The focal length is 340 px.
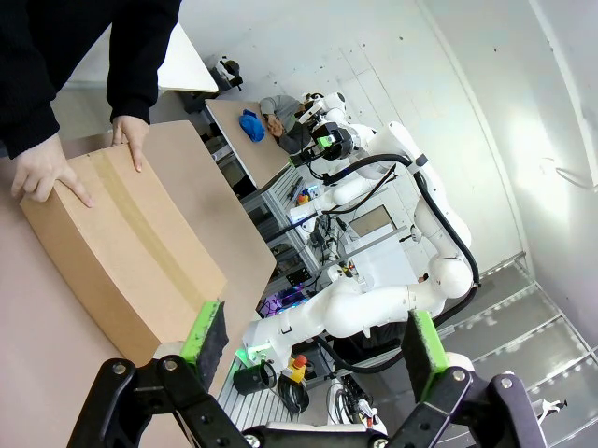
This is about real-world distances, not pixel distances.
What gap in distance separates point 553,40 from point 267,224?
2.061 meters

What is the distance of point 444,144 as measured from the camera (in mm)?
3267

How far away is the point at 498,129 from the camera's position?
110.19 inches

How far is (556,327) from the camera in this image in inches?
97.00

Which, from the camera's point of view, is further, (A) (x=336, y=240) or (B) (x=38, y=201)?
(A) (x=336, y=240)

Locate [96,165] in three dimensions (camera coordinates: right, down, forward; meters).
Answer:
(-0.330, -0.104, 0.479)

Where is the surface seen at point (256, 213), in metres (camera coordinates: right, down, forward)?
(-0.261, -0.098, 2.060)

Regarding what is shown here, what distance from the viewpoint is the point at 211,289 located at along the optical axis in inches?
24.59

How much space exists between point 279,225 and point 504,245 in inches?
119.66

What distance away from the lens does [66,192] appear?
398 millimetres

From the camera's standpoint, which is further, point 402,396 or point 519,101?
point 402,396

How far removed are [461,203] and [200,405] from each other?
152.43 inches

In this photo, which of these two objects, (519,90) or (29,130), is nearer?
(29,130)

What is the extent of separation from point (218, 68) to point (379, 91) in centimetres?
159.4

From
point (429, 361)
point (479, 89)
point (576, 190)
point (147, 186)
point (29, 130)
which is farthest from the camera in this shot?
point (479, 89)

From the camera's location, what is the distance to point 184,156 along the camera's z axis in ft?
3.159

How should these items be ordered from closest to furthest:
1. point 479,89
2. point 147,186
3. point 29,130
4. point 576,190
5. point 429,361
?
1. point 429,361
2. point 29,130
3. point 147,186
4. point 576,190
5. point 479,89

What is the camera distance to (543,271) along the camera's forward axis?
3069mm

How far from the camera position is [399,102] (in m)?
3.168

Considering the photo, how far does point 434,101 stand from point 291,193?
1.973 m

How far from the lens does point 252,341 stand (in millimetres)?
1013

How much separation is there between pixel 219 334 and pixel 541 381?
10.276 ft

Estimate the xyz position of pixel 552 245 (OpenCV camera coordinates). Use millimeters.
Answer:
(2415, 159, 2599)
